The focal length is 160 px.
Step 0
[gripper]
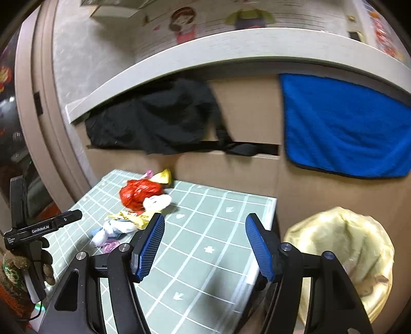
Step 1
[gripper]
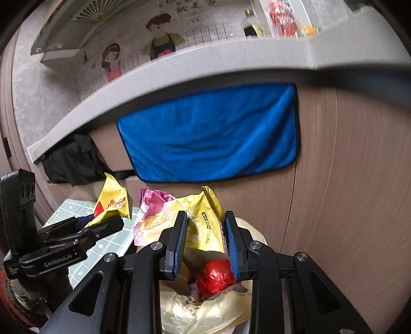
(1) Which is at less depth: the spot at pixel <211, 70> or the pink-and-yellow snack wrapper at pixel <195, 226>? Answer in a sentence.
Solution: Of the spot at pixel <211, 70> and the pink-and-yellow snack wrapper at pixel <195, 226>, the one in front from the camera's view is the pink-and-yellow snack wrapper at pixel <195, 226>.
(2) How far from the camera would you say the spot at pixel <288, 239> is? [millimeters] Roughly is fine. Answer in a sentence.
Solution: From the viewpoint of this photo, the spot at pixel <288, 239> is 375 mm away.
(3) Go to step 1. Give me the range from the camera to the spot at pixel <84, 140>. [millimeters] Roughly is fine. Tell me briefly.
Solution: The spot at pixel <84, 140> sits 338 mm from the camera.
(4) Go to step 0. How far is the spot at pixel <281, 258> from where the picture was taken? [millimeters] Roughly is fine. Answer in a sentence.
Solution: The spot at pixel <281, 258> has a depth from the camera of 68 mm.
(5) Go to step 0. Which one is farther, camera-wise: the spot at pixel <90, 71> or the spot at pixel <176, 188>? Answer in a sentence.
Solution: Seen from the camera, of the spot at pixel <90, 71> and the spot at pixel <176, 188> the further one is the spot at pixel <90, 71>.
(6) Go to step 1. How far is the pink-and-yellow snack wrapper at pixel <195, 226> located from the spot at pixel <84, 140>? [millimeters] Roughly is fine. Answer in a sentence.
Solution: The spot at pixel <84, 140> lies at a distance from the pink-and-yellow snack wrapper at pixel <195, 226> of about 417 mm.
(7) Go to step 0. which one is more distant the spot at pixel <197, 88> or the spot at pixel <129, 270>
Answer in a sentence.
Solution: When the spot at pixel <197, 88> and the spot at pixel <129, 270> are compared by camera distance, the farther is the spot at pixel <197, 88>.
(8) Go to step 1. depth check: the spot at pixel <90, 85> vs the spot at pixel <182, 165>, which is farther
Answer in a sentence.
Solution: Comparing how far the spot at pixel <90, 85> and the spot at pixel <182, 165> are from the camera, the farther is the spot at pixel <90, 85>.
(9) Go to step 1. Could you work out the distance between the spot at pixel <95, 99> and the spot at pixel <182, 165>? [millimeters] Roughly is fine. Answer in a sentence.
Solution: The spot at pixel <95, 99> and the spot at pixel <182, 165> are 252 mm apart.
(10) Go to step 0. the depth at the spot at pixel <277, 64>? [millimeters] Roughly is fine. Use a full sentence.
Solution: The camera's distance to the spot at pixel <277, 64> comes out to 190 mm.
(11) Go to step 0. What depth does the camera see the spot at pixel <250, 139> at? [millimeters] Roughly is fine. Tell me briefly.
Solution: The spot at pixel <250, 139> sits 289 mm from the camera.
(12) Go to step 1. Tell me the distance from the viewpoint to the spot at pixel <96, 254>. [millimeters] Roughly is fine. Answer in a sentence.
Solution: The range from the camera to the spot at pixel <96, 254> is 286 mm.
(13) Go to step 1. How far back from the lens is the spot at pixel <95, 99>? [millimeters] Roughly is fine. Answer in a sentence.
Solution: The photo places the spot at pixel <95, 99> at a depth of 262 mm.
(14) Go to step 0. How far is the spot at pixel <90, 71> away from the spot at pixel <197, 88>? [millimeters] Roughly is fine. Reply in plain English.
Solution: Straight-line distance, the spot at pixel <90, 71> to the spot at pixel <197, 88>: 875 mm.
